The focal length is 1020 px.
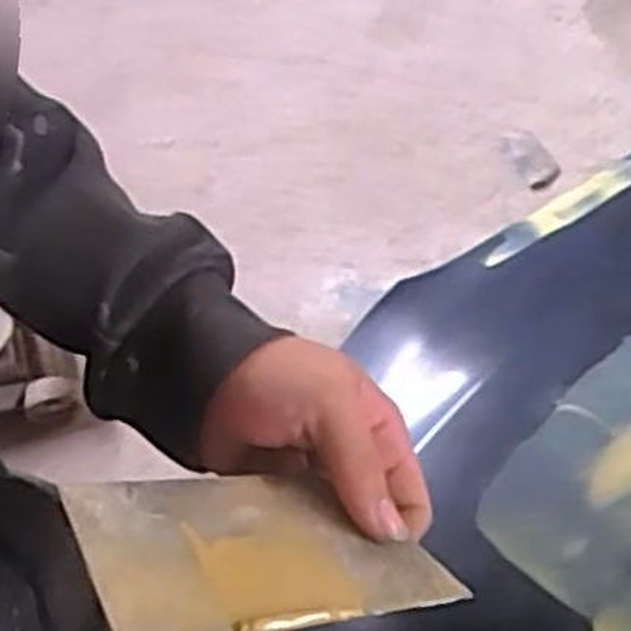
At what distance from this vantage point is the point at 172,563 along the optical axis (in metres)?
0.358

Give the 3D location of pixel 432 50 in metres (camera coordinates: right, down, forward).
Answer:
(0.243, -0.544, 2.111)

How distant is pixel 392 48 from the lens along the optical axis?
2.100 metres

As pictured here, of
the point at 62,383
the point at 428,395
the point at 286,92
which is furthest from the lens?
the point at 286,92

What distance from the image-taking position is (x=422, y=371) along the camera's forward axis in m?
0.623

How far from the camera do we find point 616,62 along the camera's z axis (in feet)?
7.155

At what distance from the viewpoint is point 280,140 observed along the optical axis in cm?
194.6

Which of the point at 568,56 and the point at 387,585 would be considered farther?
the point at 568,56

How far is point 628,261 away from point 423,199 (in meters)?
1.249

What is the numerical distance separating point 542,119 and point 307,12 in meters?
0.521

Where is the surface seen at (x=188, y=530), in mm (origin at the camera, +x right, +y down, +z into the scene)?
(-46, 79, 375)

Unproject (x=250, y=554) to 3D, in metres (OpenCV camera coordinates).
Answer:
(-0.024, 0.089, 0.377)

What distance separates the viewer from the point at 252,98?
6.570 feet

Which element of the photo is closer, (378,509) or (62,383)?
(378,509)

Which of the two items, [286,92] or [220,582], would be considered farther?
[286,92]

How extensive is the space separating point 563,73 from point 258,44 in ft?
2.033

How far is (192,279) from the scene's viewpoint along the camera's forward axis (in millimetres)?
437

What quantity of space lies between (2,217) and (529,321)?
321 millimetres

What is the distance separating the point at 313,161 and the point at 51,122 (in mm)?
1485

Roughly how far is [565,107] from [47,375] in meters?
1.118

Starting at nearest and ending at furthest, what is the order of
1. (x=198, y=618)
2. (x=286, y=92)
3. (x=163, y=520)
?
1. (x=198, y=618)
2. (x=163, y=520)
3. (x=286, y=92)

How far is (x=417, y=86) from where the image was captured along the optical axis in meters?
2.058

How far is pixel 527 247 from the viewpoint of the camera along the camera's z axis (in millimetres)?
670
